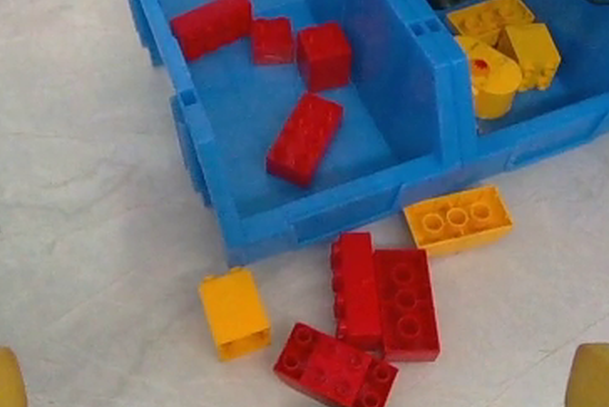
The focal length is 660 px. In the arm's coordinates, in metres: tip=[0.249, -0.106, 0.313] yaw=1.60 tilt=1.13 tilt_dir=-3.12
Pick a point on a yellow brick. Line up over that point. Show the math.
Yellow brick: at (236, 315)
Spot straight below the gripper: below the picture
Offset right in the picture ≈ -0.025 m
Offset up in the picture ≈ 0.121 m
Picture right, in the arm's axes = (cos(yaw), sin(yaw)) = (cos(1.60), sin(1.60)) = (-0.029, 1.000)
Picture up, in the arm's axes = (-sin(yaw), cos(yaw)) = (-1.000, -0.029)
Move = offset right × picture right + offset up × picture up = -0.025 × (-0.029, 1.000) + 0.121 × (-1.000, -0.029) = (-0.120, -0.029) m
New position = tip + move = (0.249, -0.106) + (-0.120, -0.029) = (0.129, -0.135) m
Distance to move = √((-0.120)² + (-0.029)²) = 0.123 m
Lined up to begin with (within 0.02 m)? 0.123 ≥ 0.02, so no
